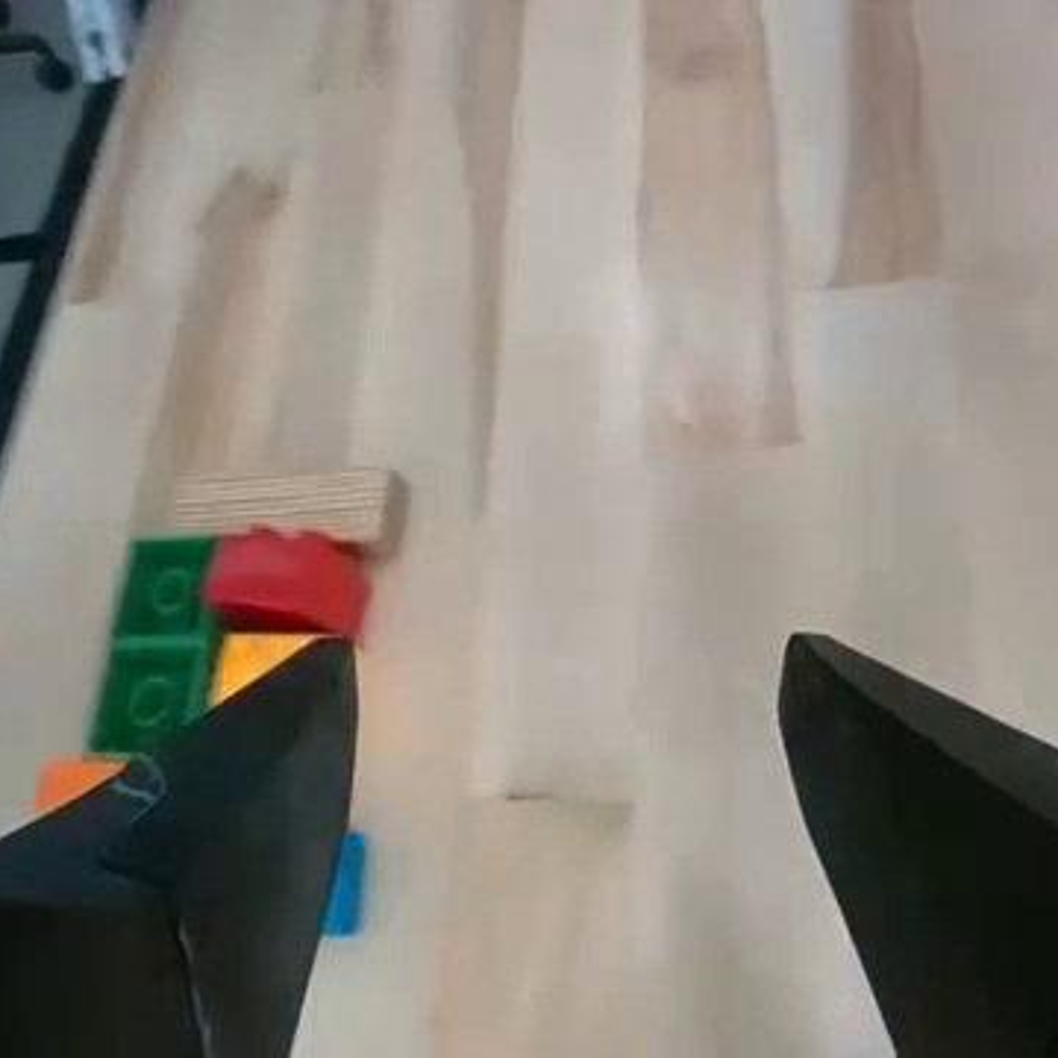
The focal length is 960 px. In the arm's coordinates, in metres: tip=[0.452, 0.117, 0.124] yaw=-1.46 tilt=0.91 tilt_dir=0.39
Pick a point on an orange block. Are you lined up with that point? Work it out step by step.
Orange block: at (66, 768)
Spot straight below the gripper: (739, 864)
Error right in the picture ≈ -0.170 m
Error up in the picture ≈ 0.028 m
Picture right, in the arm's axes = (cos(yaw), sin(yaw)) = (cos(-1.46), sin(-1.46)) = (0.111, -0.994)
Picture up, in the arm's axes = (-sin(yaw), cos(yaw)) = (0.994, 0.111)
Move = error right × picture right + error up × picture up = -0.170 × (0.111, -0.994) + 0.028 × (0.994, 0.111) = (0.009, 0.172) m
Goal = tip + move = (0.452, 0.117) + (0.009, 0.172) = (0.461, 0.289) m
Distance to move = √(0.009² + 0.172²) = 0.172 m
Lined up (within 0.02 m)? 0.172 ≥ 0.02, so no
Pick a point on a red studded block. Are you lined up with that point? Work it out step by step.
Red studded block: at (286, 586)
Spot straight below the gripper: (739, 864)
Error right in the picture ≈ -0.105 m
Error up in the picture ≈ 0.069 m
Picture right, in the arm's axes = (cos(yaw), sin(yaw)) = (cos(-1.46), sin(-1.46)) = (0.111, -0.994)
Picture up, in the arm's axes = (-sin(yaw), cos(yaw)) = (0.994, 0.111)
Move = error right × picture right + error up × picture up = -0.105 × (0.111, -0.994) + 0.069 × (0.994, 0.111) = (0.057, 0.112) m
Goal = tip + move = (0.452, 0.117) + (0.057, 0.112) = (0.509, 0.229) m
Distance to move = √(0.057² + 0.112²) = 0.126 m
Lined up (within 0.02 m)? 0.126 ≥ 0.02, so no
